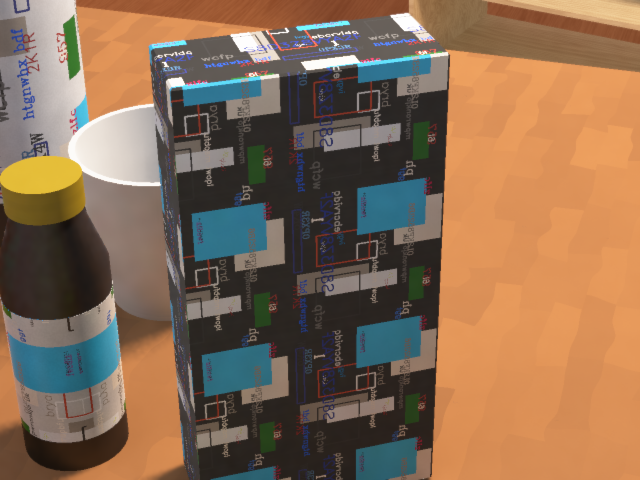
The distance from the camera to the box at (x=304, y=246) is 445 mm.
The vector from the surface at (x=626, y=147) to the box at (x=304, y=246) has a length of 374 mm.
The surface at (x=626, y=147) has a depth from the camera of 765 mm.
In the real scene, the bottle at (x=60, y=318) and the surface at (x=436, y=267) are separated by 142 mm, point to point.
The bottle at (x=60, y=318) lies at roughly 487 mm from the camera.
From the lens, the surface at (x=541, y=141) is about 773 mm away.
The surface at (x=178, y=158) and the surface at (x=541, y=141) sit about 401 mm from each other.
